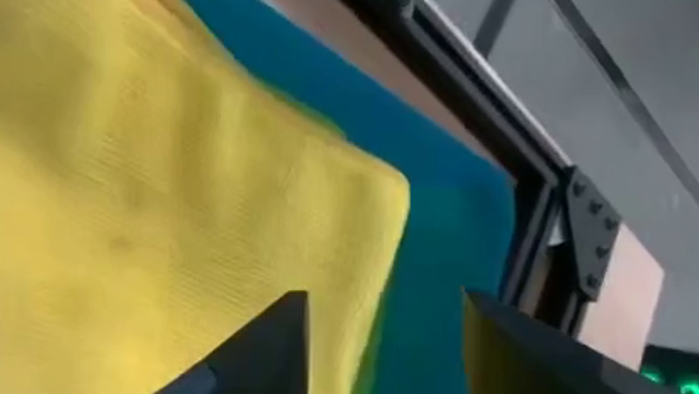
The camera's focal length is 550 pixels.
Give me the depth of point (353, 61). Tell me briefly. That's 26.1 cm.
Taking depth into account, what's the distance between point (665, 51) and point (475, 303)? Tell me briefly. About 235.9 cm, straight-line.
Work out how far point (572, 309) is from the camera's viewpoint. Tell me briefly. Roughly 33.5 cm from the viewpoint.
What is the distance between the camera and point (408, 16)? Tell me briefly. It's 26.4 cm away.
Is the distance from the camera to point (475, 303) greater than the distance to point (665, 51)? No.
